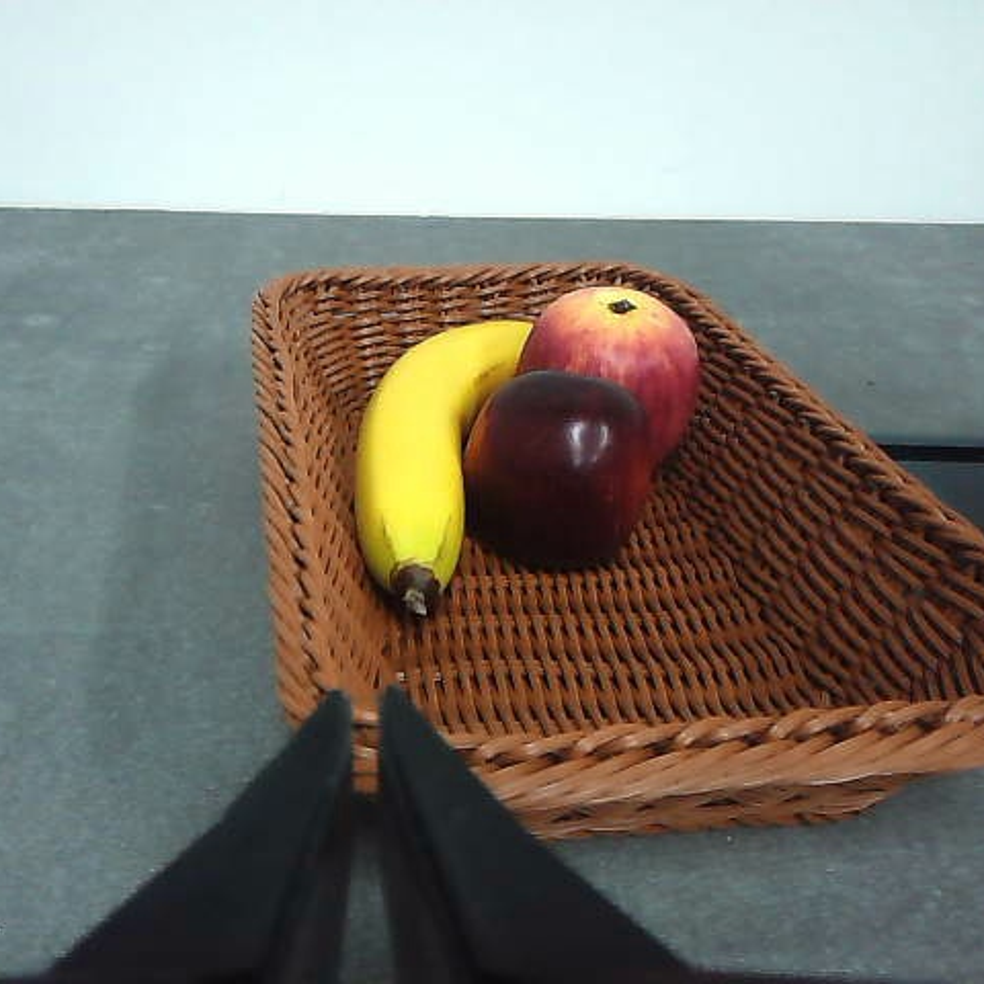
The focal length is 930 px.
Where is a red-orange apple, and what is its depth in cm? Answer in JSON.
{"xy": [611, 333], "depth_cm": 34.1}
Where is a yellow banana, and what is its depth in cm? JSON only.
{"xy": [421, 411], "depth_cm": 33.8}
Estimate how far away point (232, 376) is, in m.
0.48
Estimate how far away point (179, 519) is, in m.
0.37
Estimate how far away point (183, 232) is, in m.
0.68
